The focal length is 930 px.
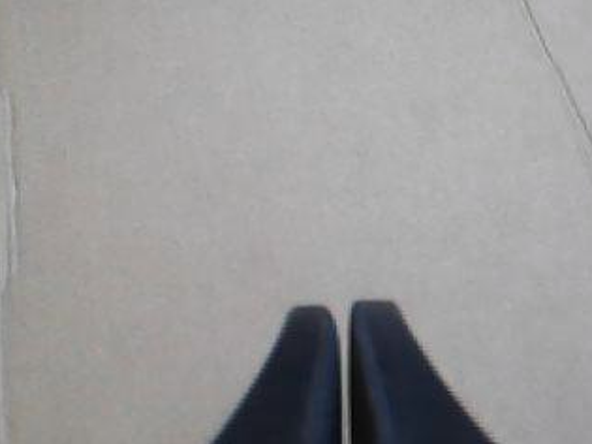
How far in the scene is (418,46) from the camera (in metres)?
0.305

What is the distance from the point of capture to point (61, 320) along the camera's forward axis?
0.883 ft

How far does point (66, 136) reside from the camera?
0.973 ft

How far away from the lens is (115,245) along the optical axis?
27.9cm

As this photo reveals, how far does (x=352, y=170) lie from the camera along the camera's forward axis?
0.288 meters

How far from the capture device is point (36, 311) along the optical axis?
271 mm

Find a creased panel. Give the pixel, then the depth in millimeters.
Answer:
[269, 100], 299 millimeters

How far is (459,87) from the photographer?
0.298 metres

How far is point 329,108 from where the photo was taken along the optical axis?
0.974 ft

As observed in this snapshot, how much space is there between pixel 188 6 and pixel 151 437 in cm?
14.5

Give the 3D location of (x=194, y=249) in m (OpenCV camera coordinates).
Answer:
(-0.030, 0.008, 0.278)

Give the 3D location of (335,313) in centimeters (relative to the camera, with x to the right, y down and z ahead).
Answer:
(1.1, 2.6, 26.8)

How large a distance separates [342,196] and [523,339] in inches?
2.65

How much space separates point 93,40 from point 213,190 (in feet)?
0.236

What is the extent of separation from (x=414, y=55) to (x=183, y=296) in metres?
0.110
